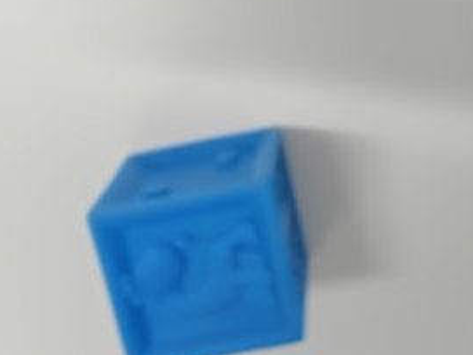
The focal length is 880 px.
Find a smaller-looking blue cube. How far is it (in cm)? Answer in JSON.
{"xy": [197, 235], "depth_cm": 25.3}
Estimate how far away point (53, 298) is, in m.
0.31
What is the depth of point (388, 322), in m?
0.32
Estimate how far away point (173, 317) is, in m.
0.26
